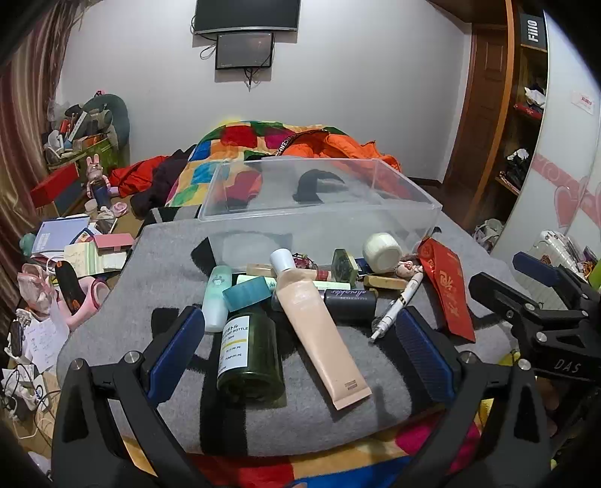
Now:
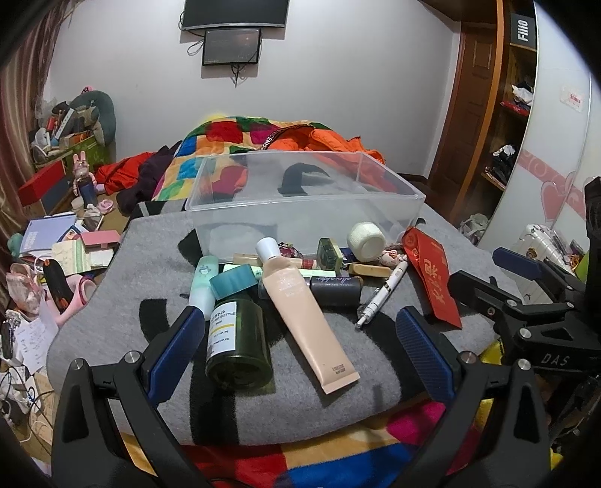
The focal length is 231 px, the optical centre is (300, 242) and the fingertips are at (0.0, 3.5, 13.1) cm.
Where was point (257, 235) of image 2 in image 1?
[271, 244]
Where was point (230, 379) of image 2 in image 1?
[241, 393]
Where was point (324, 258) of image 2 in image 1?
[339, 269]
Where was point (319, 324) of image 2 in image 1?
[332, 338]
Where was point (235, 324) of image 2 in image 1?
[248, 340]
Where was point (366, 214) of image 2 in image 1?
[382, 224]
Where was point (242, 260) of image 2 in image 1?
[256, 271]
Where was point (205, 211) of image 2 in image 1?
[218, 221]
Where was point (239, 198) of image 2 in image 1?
[253, 205]
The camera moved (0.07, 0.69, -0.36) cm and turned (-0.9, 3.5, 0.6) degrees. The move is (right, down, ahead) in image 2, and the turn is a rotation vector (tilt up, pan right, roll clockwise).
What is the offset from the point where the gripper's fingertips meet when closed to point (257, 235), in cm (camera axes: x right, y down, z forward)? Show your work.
In image 1: (271, 244)
Lens distortion: small
Without the rotation = (271, 244) rotated by (0.9, -3.5, -0.6) degrees = (257, 241)
Shift in y = 241 - 235 = 6 px, too small to triangulate
Estimated depth ≈ 22.8 cm
Right of the camera = (x - centre x) · depth / focal length = (257 - 300) · 22.8 / 231 = -4.2 cm
Down from the camera = (y - centre y) · depth / focal length = (235 - 242) · 22.8 / 231 = -0.7 cm
From the fingertips = (right, down, depth) - fingertips = (-4.2, -0.7, 22.8) - (0.0, 3.5, 13.1) = (-4.2, -4.2, 9.7) cm
Between the fingers? no
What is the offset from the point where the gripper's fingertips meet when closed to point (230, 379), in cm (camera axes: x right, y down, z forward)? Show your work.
In image 1: (241, 393)
Lens distortion: too large to triangulate
Estimated depth ≈ 12.1 cm
Right of the camera ≈ -4.4 cm
Down from the camera ≈ 8.6 cm
From the fingertips = (right, down, depth) - fingertips = (-4.4, 8.6, 12.1) - (0.0, 3.5, 13.1) = (-4.4, 5.1, -1.0) cm
Between the fingers? no
